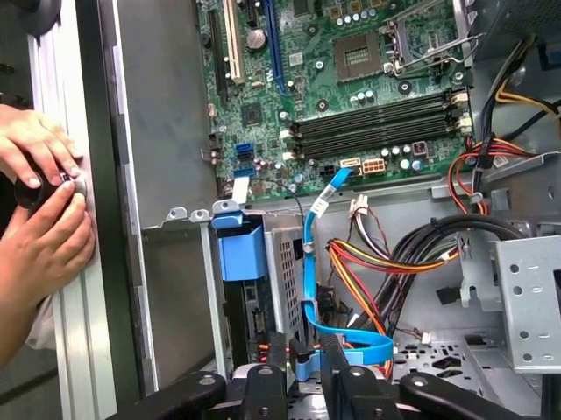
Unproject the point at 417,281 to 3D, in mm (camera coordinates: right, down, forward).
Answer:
(126, 61, 318)

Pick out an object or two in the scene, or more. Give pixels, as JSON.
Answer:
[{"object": "blue ribbon cable", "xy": [309, 276]}]

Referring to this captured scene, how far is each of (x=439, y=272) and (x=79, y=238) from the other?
39.0 cm

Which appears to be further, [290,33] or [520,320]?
[290,33]

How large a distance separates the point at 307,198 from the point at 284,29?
0.553ft

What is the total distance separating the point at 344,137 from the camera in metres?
0.317

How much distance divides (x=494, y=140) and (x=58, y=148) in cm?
45.2

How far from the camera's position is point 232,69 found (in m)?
0.340

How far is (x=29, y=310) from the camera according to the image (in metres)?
0.438

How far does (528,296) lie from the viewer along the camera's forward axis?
0.154 meters

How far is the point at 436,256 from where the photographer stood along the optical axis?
0.294 meters

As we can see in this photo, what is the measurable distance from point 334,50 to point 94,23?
203 mm

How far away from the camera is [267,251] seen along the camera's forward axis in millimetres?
206

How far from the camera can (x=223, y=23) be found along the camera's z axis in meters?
0.358

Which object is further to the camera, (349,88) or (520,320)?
(349,88)

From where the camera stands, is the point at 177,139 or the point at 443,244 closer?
the point at 443,244

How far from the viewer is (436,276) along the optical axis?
0.312m

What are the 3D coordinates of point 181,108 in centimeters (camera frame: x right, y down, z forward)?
(-9.3, -9.9, 32.2)
